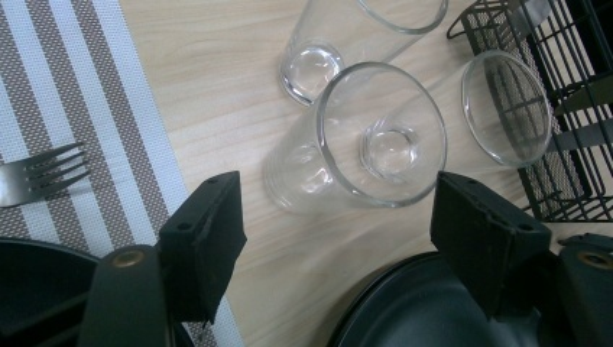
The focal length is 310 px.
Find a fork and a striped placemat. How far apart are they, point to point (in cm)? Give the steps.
Fork: pixel (31, 177), depth ≈ 17.1 cm
Striped placemat: pixel (77, 97), depth ≈ 18.8 cm
Difference across the image ≈ 5.0 cm
Depth difference = 18.8 - 17.1 = 1.7 cm
Distance = √(difference across the image² + depth difference²) = √(5.0² + 1.7²) = 5.3 cm
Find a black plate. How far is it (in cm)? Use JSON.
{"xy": [415, 308], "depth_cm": 22.6}
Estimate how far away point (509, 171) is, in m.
0.31
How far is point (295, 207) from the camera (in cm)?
20.2
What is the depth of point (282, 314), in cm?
21.0
